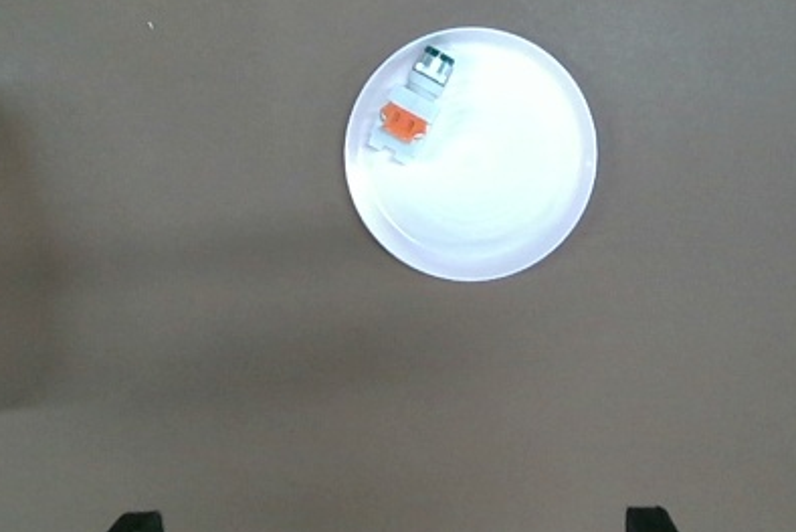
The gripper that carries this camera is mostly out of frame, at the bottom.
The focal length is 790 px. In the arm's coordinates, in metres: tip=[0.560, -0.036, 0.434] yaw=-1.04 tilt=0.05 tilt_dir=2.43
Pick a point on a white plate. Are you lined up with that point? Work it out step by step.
White plate: pixel (493, 191)
Spot straight below the gripper: (452, 244)
Gap right in the picture ~ 0.031 m
Gap up in the picture ~ 0.040 m
Picture right, in the arm's axes = (cos(yaw), sin(yaw)) = (cos(-1.04), sin(-1.04)) = (0.506, -0.862)
Picture up, in the arm's axes = (-sin(yaw), cos(yaw)) = (0.862, 0.506)
Move = gap right * picture right + gap up * picture up = 0.031 * (0.506, -0.862) + 0.040 * (0.862, 0.506) = (0.050, -0.006) m
Target = tip + move = (0.560, -0.036) + (0.050, -0.006) = (0.610, -0.042) m
Length of the move = sqrt(0.050**2 + (-0.006)**2) = 0.050 m
Lined up (within 0.02 m)? 0.050 >= 0.02, so no
